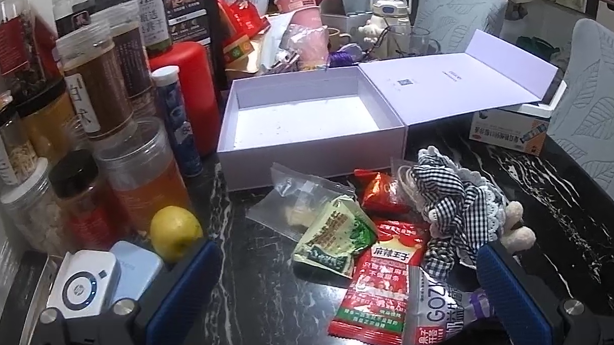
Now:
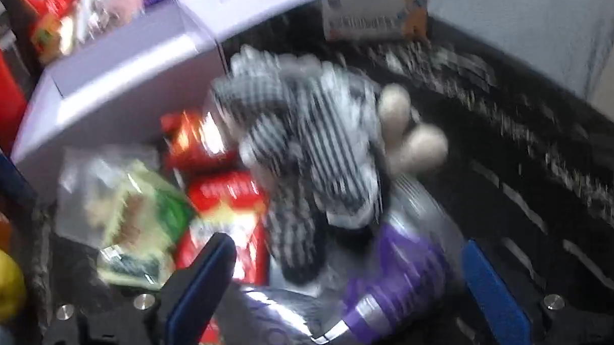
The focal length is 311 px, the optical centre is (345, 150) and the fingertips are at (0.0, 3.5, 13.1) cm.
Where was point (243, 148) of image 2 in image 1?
[431, 212]
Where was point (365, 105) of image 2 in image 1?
[500, 205]
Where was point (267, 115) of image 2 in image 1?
[448, 198]
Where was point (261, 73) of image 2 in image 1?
[450, 169]
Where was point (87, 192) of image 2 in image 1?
[298, 201]
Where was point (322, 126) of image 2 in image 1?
[477, 211]
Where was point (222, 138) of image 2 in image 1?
[401, 196]
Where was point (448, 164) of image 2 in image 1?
[532, 249]
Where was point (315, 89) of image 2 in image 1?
[477, 188]
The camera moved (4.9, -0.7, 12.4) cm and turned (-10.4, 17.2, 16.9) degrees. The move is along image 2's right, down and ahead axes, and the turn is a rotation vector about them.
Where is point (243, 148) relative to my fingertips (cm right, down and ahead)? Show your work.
Same point in image 1: (431, 212)
Lens distortion: too large to triangulate
Depth ≈ 14.5 cm
Right of the camera = (x − centre x) × depth ÷ focal length = (243 − 345) × 14.5 ÷ 311 = -4.8 cm
Down from the camera = (y − centre y) × depth ÷ focal length = (148 − 150) × 14.5 ÷ 311 = -0.1 cm
From the fingertips = (right, down, depth) − fingertips = (-4.8, -0.1, 14.5) − (0.0, 3.5, 13.1) = (-4.8, -3.6, 1.4) cm
Is that point where the fingertips would close? no
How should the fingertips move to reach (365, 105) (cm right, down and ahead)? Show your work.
Same point in image 1: (500, 205)
Lens distortion: too large to triangulate
Depth ≈ 14.4 cm
Right of the camera = (x − centre x) × depth ÷ focal length = (365 − 345) × 14.4 ÷ 311 = 0.9 cm
Down from the camera = (y − centre y) × depth ÷ focal length = (105 − 150) × 14.4 ÷ 311 = -2.1 cm
From the fingertips = (right, down, depth) − fingertips = (0.9, -2.1, 14.4) − (0.0, 3.5, 13.1) = (0.9, -5.6, 1.3) cm
Is that point where the fingertips would close? no
